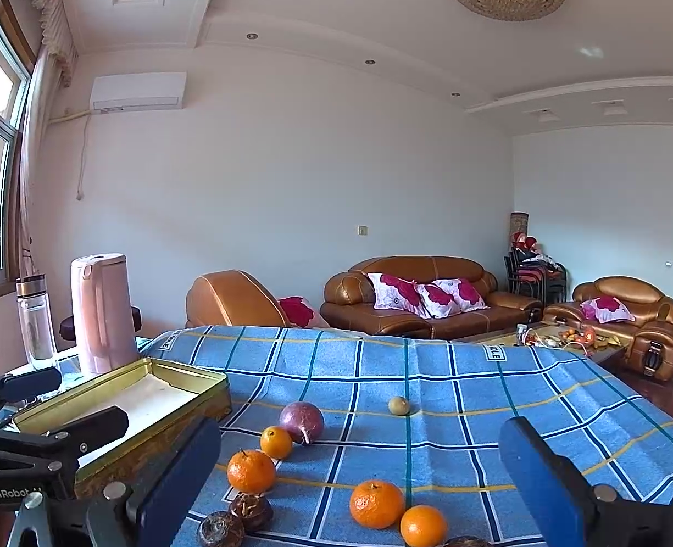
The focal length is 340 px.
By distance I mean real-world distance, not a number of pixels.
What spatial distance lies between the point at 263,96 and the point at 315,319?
78.36 inches

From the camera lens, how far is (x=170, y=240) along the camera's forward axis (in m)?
2.429

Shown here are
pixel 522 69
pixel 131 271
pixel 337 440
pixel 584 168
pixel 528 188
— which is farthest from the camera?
pixel 528 188

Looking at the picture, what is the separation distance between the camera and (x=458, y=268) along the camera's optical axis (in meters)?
3.437

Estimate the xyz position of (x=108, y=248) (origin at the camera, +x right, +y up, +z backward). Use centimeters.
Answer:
(-176.7, 25.8, -218.8)

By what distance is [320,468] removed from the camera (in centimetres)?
31.2

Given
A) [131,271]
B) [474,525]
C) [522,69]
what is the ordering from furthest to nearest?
[522,69] > [131,271] > [474,525]

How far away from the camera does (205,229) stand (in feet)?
8.385

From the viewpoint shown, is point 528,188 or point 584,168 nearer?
point 584,168

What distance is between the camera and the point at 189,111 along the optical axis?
2.373 meters

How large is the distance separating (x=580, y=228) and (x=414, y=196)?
222.0 cm

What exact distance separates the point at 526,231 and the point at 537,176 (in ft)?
2.682

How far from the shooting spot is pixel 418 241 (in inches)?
139.35

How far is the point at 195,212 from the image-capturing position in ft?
8.215

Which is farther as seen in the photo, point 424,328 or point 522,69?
point 522,69

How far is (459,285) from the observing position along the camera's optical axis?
3.071m

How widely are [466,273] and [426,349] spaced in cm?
316.3

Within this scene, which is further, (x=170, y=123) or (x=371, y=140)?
(x=371, y=140)

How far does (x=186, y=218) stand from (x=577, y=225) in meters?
4.311

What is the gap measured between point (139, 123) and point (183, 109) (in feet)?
1.242

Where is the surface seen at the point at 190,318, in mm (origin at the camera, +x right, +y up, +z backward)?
(-995, -277, -2127)

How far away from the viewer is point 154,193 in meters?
2.330

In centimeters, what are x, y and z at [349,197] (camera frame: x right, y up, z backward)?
(11.8, 72.0, -313.5)
